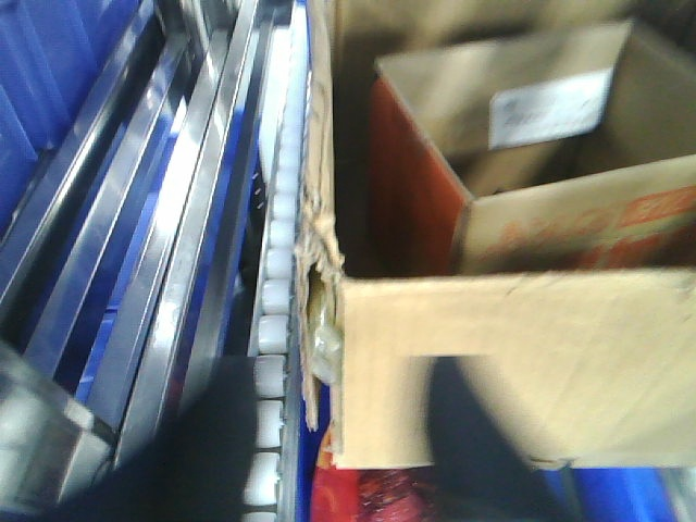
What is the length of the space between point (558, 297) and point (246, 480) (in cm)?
12.6

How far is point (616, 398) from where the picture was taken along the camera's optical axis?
23.9cm

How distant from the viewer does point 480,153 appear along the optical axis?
1.376ft

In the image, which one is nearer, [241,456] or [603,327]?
[241,456]

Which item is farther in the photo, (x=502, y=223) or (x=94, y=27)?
(x=94, y=27)

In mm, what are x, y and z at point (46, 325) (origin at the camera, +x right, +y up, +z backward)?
(-232, -71, -434)

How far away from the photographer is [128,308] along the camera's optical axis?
0.455m

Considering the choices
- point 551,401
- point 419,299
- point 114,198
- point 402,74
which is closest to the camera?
point 419,299

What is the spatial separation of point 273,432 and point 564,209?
268 mm

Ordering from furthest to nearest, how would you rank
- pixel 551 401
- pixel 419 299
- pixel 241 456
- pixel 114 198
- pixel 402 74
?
pixel 114 198, pixel 402 74, pixel 551 401, pixel 419 299, pixel 241 456

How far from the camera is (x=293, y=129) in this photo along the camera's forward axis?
0.711 m

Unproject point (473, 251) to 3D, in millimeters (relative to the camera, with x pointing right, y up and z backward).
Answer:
(72, -7, -278)

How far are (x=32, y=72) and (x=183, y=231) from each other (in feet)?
0.804

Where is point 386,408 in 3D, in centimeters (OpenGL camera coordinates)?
(2.3, -7.6, -23.7)

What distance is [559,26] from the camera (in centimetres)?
39.6

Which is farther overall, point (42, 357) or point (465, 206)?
point (42, 357)

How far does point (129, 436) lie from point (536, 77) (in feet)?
1.258

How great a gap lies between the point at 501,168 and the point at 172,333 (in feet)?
0.976

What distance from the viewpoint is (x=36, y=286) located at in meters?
0.458

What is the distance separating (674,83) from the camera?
13.67 inches

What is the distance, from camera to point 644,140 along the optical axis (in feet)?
1.253

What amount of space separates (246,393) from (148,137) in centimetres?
58.7

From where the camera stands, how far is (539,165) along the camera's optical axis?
1.450ft
